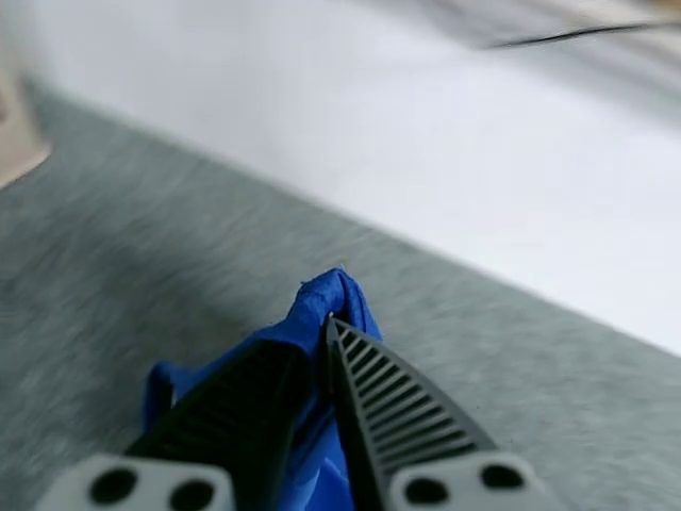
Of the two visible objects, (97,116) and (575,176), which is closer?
(575,176)

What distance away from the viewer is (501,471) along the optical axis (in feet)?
0.248

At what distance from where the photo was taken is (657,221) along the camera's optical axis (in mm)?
373

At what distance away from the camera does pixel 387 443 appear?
0.084m

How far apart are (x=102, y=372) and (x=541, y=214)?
360mm

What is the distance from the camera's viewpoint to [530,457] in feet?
1.207

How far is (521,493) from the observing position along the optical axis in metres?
0.070

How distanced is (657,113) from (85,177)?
44.8 centimetres

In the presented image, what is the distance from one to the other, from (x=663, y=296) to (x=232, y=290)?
14.78 inches

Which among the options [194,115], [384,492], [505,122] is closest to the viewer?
[384,492]

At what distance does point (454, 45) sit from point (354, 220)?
0.188m

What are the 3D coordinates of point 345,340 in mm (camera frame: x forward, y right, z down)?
(121, 1, 21)

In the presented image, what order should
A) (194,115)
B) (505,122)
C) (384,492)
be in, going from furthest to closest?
(194,115) > (505,122) > (384,492)

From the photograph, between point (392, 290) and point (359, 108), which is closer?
point (359, 108)

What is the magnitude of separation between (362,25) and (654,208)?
257 mm

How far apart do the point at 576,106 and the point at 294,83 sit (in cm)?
21.0

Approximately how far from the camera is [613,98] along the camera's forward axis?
31.8cm

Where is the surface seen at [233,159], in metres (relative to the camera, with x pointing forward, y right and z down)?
(0.472, -0.105, -0.096)

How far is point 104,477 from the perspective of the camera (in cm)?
7.3

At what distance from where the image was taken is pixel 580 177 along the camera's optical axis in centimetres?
36.6

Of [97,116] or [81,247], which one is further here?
[97,116]

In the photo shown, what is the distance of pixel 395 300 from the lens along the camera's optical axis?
0.424 m

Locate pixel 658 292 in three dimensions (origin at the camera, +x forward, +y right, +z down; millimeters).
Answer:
(424, 280, 31)
